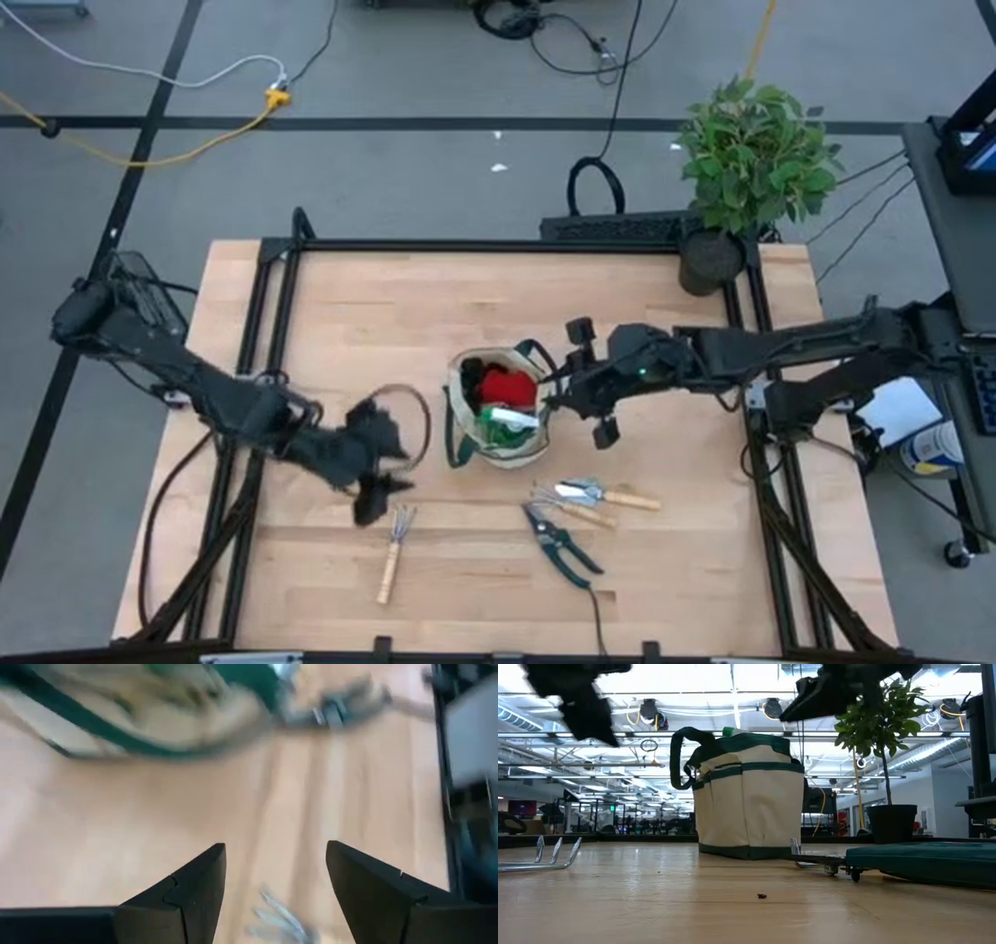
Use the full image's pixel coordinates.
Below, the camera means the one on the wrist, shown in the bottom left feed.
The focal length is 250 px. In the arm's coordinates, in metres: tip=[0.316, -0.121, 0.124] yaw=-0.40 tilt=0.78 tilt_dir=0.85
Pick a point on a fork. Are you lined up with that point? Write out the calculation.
Fork: pixel (277, 916)
Where the gripper would land if it went straight down: (220, 880)
Error right in the image ≈ 0.054 m
Error up in the image ≈ -0.032 m
Image right, in the arm's axes = (cos(yaw), sin(yaw)) = (cos(-0.40), sin(-0.40)) = (0.921, -0.389)
Image up, in the arm's axes = (-sin(yaw), cos(yaw)) = (0.389, 0.921)
Move = error right · image right + error up · image up = 0.054 · (0.921, -0.389) + (-0.032) · (0.389, 0.921) = (0.037, -0.050) m
New position = tip + move = (0.316, -0.121) + (0.037, -0.050) = (0.353, -0.171) m
Distance to move = √(0.037² + (-0.050)²) = 0.062 m
Lined up (within 0.02 m)? 0.062 ≥ 0.02, so no
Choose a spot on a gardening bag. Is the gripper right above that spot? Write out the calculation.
Gardening bag: pixel (156, 710)
Where the gripper would land if it went straight down: (220, 880)
Error right in the image ≈ -0.078 m
Error up in the image ≈ 0.174 m
Image right, in the arm's axes = (cos(yaw), sin(yaw)) = (cos(-0.40), sin(-0.40)) = (0.921, -0.389)
Image up, in the arm's axes = (-sin(yaw), cos(yaw)) = (0.389, 0.921)
Move = error right · image right + error up · image up = -0.078 · (0.921, -0.389) + 0.174 · (0.389, 0.921) = (-0.004, 0.191) m
New position = tip + move = (0.316, -0.121) + (-0.004, 0.191) = (0.312, 0.070) m
Distance to move = √((-0.004)² + 0.191²) = 0.191 m
Lined up (within 0.02 m)? 0.191 ≥ 0.02, so no
